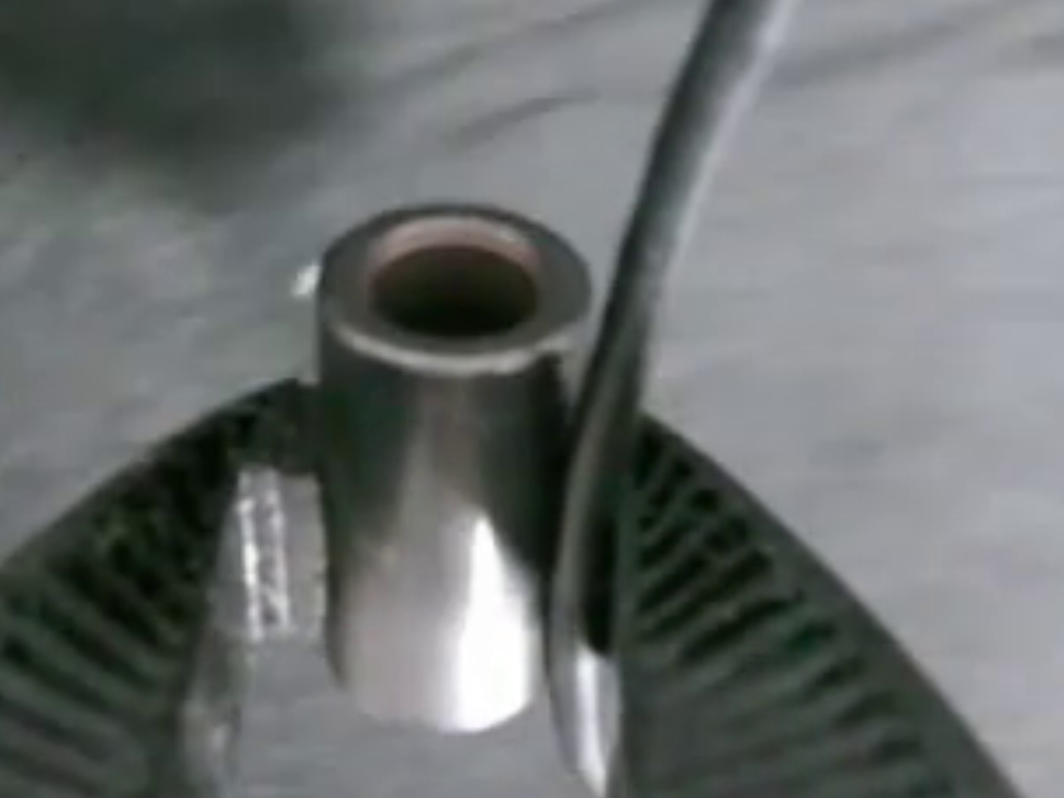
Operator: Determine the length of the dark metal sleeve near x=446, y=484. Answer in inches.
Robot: approx. 1.6in
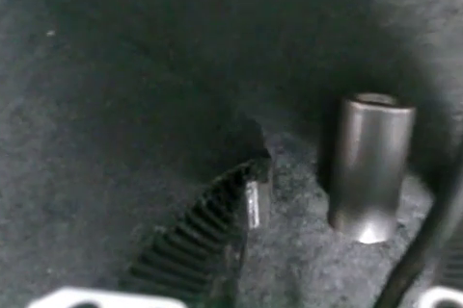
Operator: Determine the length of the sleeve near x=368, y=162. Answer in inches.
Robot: approx. 1.3in
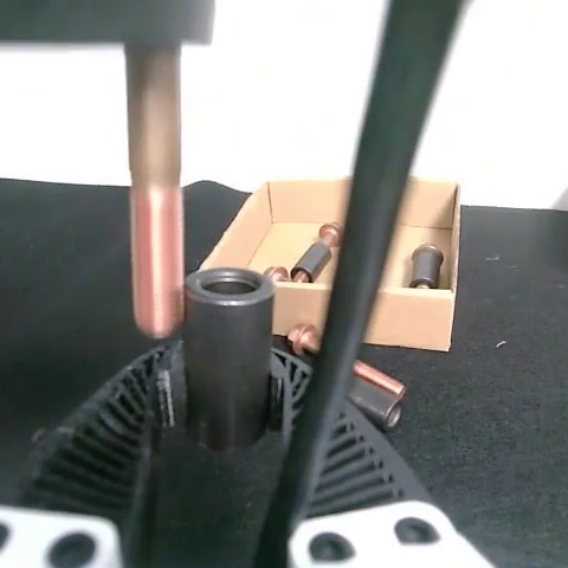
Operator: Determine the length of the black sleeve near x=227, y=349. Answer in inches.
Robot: approx. 1.6in
